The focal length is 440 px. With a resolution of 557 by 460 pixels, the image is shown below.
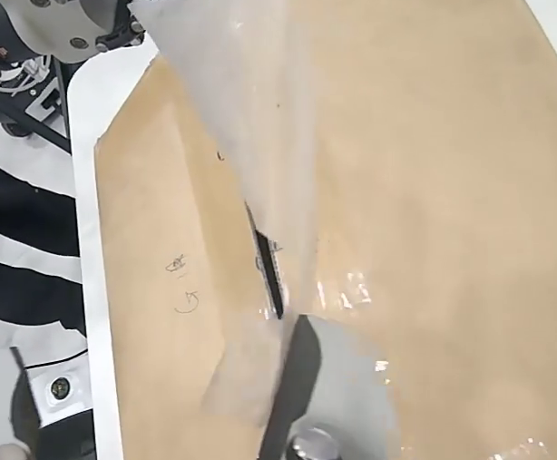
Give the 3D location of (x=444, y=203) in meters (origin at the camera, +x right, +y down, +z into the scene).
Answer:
(0.061, -0.008, 0.188)

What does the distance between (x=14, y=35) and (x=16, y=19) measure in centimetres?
1.5

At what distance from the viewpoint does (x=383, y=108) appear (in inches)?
8.22

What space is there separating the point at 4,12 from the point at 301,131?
0.196 metres

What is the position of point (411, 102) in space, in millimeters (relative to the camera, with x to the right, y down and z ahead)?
(52, -49, 207)

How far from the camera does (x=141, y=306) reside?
0.239 metres

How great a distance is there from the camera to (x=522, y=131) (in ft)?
0.634

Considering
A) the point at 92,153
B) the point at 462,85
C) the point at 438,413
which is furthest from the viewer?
the point at 92,153

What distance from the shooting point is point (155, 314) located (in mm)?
231

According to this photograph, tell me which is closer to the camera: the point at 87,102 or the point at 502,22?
the point at 502,22

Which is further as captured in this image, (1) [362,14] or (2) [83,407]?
(2) [83,407]

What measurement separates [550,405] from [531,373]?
11mm

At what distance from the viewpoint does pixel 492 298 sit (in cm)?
17.0

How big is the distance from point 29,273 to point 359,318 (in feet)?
3.091

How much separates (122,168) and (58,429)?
2.209 feet

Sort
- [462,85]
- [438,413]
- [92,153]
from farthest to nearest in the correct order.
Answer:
[92,153]
[462,85]
[438,413]

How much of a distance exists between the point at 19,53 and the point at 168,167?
13.7 cm

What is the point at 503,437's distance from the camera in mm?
150

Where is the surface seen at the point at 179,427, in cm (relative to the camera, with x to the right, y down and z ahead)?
(-4.8, 10.0, 20.1)

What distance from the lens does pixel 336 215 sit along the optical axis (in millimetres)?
194

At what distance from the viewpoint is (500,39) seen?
21.1 cm

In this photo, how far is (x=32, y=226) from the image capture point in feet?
2.993

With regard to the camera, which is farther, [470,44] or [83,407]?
[83,407]
